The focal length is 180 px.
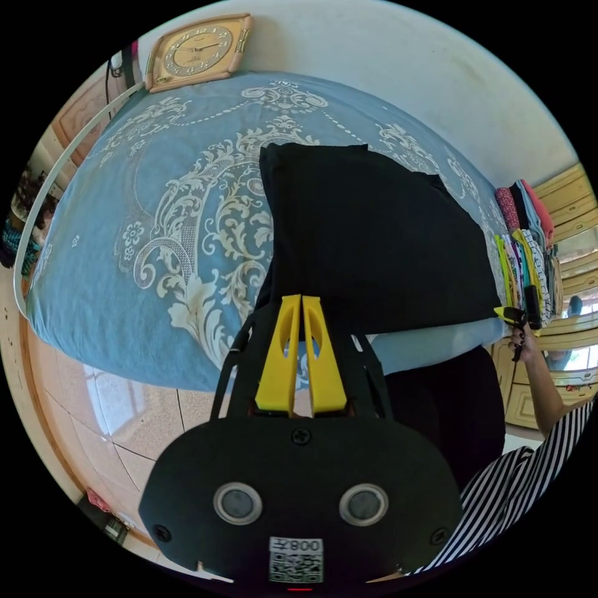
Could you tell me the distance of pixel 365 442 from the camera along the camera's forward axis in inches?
1.73

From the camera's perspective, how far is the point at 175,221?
22.0 cm

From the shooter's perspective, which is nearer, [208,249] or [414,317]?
[208,249]

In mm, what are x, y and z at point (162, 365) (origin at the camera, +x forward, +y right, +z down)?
(195, -200, 90)

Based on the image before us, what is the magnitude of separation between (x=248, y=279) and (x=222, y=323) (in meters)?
0.072

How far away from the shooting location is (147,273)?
203mm

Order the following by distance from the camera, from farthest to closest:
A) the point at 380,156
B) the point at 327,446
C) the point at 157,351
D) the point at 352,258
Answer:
the point at 380,156 → the point at 352,258 → the point at 157,351 → the point at 327,446

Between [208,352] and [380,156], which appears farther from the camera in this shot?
[380,156]

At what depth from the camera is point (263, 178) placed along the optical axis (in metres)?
0.263

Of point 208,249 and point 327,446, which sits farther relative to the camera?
point 208,249

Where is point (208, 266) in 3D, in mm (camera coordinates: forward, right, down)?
(225, -131, -51)

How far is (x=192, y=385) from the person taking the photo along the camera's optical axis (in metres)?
0.211

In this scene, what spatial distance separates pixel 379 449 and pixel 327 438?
0.019 m

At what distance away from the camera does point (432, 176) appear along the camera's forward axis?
15.55 inches

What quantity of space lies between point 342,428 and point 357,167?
45.7cm

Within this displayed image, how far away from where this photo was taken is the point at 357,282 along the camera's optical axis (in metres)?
0.265

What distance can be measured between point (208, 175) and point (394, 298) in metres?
0.403

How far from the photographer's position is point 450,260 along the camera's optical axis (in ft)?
1.118

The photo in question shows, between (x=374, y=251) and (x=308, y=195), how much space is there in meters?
0.152

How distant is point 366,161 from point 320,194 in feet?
0.679

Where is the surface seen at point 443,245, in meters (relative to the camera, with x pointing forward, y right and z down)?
(0.346, 0.370, -0.150)

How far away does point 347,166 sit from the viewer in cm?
30.9

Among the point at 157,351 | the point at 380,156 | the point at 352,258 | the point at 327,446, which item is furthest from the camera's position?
the point at 380,156
